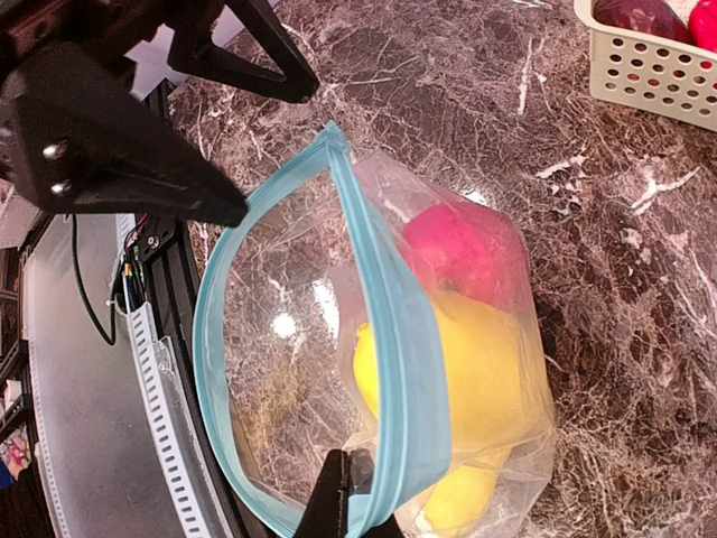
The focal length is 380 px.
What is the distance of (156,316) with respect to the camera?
378 mm

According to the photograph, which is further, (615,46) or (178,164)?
(615,46)

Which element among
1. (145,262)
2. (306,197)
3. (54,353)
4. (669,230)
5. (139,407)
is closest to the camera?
(669,230)

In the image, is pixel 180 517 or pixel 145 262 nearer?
pixel 180 517

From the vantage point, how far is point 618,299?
200mm

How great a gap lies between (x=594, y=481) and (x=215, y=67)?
30.8 cm

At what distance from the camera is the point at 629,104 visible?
0.692 feet

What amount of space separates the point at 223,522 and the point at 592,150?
427 millimetres

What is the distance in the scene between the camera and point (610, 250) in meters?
0.21

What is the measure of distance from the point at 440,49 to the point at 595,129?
0.505 ft

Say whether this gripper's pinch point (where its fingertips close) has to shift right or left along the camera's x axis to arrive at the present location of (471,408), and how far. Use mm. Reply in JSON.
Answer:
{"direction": "right", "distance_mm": 48}

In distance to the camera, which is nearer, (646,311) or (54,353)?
(646,311)

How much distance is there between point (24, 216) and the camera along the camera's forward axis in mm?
611

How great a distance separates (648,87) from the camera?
0.603 ft

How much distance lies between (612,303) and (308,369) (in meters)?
0.22

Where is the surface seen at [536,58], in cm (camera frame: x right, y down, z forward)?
(15.5, -17.4, 25.8)

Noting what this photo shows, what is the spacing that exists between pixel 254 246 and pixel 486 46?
272mm

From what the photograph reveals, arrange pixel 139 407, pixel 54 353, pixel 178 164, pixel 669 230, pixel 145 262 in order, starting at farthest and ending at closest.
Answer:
1. pixel 54 353
2. pixel 145 262
3. pixel 139 407
4. pixel 669 230
5. pixel 178 164

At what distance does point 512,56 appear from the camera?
0.27m

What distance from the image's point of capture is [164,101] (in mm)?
492

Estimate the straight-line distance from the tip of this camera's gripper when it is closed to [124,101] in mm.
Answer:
112

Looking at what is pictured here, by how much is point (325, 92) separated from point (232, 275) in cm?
19.5

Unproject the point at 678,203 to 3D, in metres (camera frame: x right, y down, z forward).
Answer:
(0.224, -0.045, 0.190)

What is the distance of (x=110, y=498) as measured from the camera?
36.0 cm

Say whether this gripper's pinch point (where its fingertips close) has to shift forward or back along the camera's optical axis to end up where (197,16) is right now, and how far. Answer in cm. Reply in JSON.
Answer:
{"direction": "forward", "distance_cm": 3.5}

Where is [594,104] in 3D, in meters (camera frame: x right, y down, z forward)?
(0.185, -0.124, 0.230)

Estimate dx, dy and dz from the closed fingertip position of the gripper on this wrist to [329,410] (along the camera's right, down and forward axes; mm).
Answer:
(-14, 51, 175)
